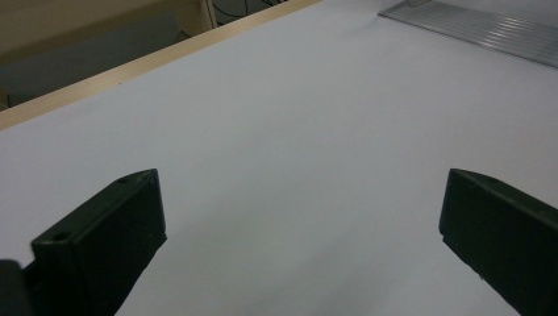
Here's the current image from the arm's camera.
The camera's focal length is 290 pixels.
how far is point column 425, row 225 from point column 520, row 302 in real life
About 0.139 m
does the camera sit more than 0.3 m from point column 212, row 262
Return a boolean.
False
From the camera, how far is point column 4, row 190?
About 0.248 m
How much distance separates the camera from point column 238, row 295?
About 0.176 m
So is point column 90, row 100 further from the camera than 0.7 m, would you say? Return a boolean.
False
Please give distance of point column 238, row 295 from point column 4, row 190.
About 0.234 m
